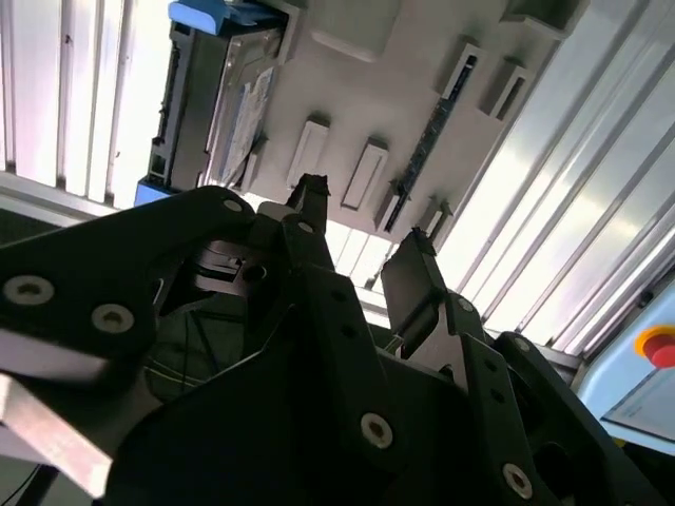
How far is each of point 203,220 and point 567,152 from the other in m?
0.320

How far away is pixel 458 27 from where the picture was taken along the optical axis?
276 mm

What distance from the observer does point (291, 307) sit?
92 millimetres

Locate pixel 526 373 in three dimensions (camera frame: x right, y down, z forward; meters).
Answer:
(0.049, 0.031, 0.106)

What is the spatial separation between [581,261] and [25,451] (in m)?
0.409

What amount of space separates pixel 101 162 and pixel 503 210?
0.334m

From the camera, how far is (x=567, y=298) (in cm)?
39.3

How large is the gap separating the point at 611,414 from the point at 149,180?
0.478 m

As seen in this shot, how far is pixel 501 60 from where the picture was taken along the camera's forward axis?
287mm

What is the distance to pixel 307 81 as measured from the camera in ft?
0.965

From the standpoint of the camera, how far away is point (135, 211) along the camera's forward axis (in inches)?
3.45

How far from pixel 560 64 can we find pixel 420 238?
0.230 metres

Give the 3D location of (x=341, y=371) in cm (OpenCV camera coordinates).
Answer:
(0.1, 2.0, 7.0)

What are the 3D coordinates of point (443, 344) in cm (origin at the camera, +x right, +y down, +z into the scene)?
(2.7, 2.4, 10.6)

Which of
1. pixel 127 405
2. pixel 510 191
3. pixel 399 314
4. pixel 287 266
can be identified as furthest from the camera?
pixel 510 191

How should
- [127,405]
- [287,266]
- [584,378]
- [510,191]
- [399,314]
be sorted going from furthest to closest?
[584,378] → [510,191] → [399,314] → [287,266] → [127,405]

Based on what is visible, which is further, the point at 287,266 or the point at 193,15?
the point at 193,15

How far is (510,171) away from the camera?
333mm

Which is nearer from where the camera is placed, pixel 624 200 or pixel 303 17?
pixel 303 17

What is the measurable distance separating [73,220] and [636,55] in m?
0.460

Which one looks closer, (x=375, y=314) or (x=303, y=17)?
(x=303, y=17)

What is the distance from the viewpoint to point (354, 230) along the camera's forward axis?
1.195 ft

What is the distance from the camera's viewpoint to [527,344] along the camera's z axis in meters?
0.116
